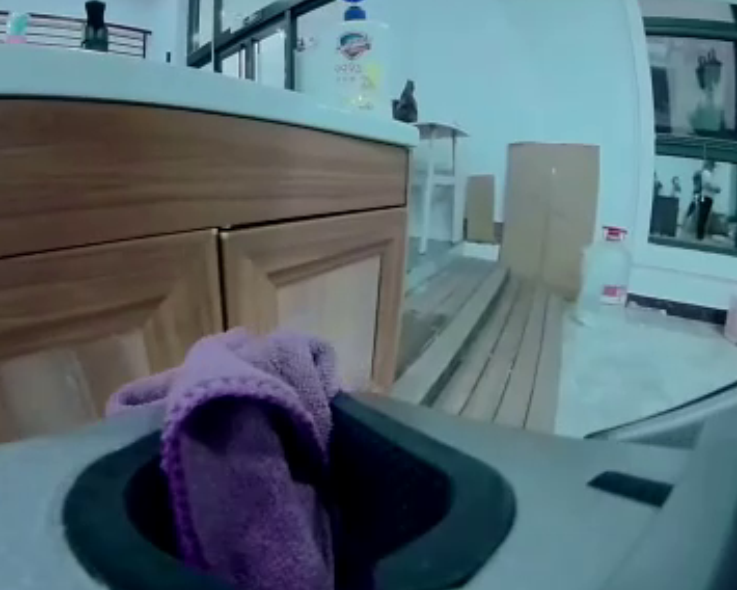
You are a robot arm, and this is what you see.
**Question:** I'd like to know the distance between the spot at x=517, y=175 and the spot at x=393, y=246. (Unit: inches)
**Answer:** 83.8

**Question:** Say the depth of the spot at x=131, y=73. (Unit: inches)
**Answer:** 4.0

**Question:** Need depth of the spot at x=517, y=175 from the camera. (Unit: inches)
**Answer:** 82.6

**Question:** Let me know how far beyond the spot at x=393, y=246 the spot at x=439, y=210 sits along the viewing direction. (Unit: inches)
**Answer:** 71.3

**Question:** How far would I have to move to get from the spot at x=131, y=73 to the spot at x=439, y=210 in a straight line? (Unit: inches)
**Answer:** 88.1

**Question:** The spot at x=175, y=158 is how far from the camera? (Unit: inches)
**Answer:** 5.4

**Question:** Camera-to-spot at x=407, y=94 range? (Unit: inches)
**Answer:** 61.7

**Question:** How distant is the spot at x=345, y=117 from the spot at x=407, y=94? (Unit: inches)
**Answer:** 64.6

